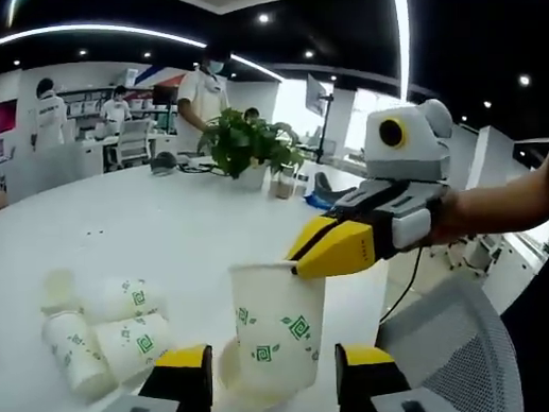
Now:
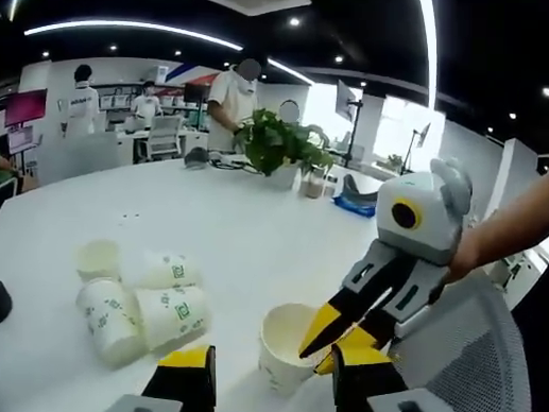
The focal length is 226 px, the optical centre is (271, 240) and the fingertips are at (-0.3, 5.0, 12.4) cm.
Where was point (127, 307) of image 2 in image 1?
[90, 342]
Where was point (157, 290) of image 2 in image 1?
[117, 322]
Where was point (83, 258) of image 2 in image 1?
[46, 289]
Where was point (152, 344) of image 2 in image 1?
[120, 378]
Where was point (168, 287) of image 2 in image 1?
[129, 316]
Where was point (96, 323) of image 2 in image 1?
[62, 361]
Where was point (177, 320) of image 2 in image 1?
[140, 353]
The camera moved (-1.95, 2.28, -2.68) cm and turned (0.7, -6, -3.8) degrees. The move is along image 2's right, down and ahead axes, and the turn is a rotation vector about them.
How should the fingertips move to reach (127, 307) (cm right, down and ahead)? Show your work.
Match in image 1: (90, 342)
Lens distortion: too large to triangulate
Depth by eye ~ 21.3 cm
Right of the camera ~ -16.6 cm
Down from the camera ~ 7.7 cm
From the fingertips = (right, down, depth) - fingertips = (-16.6, 7.7, 21.3) - (-0.3, 5.0, 12.4) = (-16.3, 2.7, 8.9) cm
If I closed now, would that point be between the fingertips? no
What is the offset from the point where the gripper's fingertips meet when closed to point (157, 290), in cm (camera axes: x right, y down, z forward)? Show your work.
Match in image 1: (117, 322)
Lens distortion: too large to triangulate
Depth by eye ~ 23.3 cm
Right of the camera ~ -13.3 cm
Down from the camera ~ 5.7 cm
From the fingertips = (right, down, depth) - fingertips = (-13.3, 5.7, 23.3) - (-0.3, 5.0, 12.4) = (-13.0, 0.7, 10.9) cm
If I closed now, would that point be between the fingertips? no
